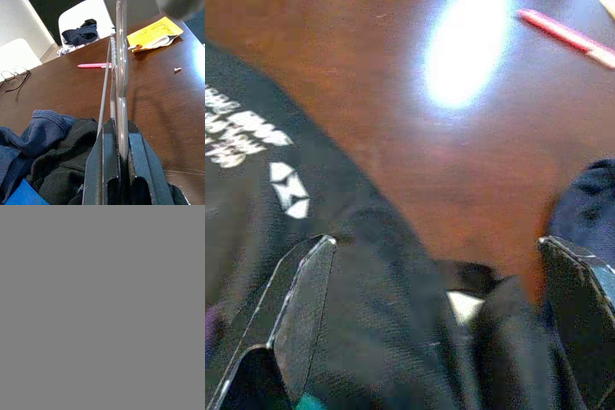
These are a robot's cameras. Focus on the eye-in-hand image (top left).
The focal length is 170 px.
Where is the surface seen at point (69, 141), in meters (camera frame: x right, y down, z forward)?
(-0.041, 0.047, 0.205)

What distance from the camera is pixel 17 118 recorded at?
0.47 m

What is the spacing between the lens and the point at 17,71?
34.39 inches

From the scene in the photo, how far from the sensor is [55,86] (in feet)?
1.67

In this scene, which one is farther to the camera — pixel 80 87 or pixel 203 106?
pixel 80 87

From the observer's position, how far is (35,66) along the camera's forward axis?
856 millimetres

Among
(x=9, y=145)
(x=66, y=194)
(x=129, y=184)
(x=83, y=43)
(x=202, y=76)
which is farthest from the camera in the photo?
(x=83, y=43)

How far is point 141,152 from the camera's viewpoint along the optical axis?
2.88 inches

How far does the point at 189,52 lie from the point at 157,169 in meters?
0.35

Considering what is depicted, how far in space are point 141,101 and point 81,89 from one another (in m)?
0.18

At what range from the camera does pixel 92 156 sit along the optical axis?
2.87 inches

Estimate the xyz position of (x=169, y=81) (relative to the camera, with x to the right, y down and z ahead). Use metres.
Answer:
(0.126, -0.039, 0.313)

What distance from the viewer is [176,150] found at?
0.22 m

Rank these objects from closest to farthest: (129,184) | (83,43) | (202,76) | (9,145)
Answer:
1. (129,184)
2. (9,145)
3. (202,76)
4. (83,43)

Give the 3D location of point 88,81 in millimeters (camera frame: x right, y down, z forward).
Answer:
(-37, -57, 445)

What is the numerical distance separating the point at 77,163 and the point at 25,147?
0.216 feet

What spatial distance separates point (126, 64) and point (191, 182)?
6.85 inches

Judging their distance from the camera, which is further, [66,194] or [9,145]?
[9,145]

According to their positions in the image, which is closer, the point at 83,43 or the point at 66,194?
the point at 66,194

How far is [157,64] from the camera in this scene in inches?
14.40

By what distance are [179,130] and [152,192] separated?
0.650ft

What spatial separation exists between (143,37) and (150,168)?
1.539 ft

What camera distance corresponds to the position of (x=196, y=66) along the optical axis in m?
0.31
